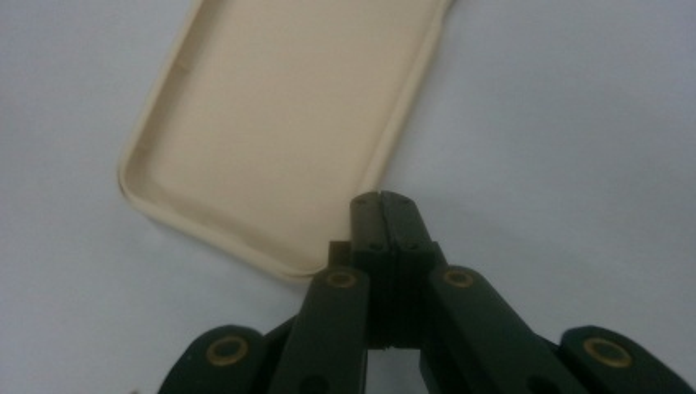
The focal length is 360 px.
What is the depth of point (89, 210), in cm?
12.7
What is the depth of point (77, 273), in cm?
12.4
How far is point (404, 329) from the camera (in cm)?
7.5
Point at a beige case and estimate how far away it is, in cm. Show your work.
Location: (270, 127)
Edge pixels: (173, 52), (390, 150)
Size in the image = sqrt((390 - 173)^2 + (150 - 52)^2) = 238 px
Physical size ≈ 8.5 cm
Depth = focal length * physical size / size in the image = 360 * 8.5 / 238 = 12.9 cm
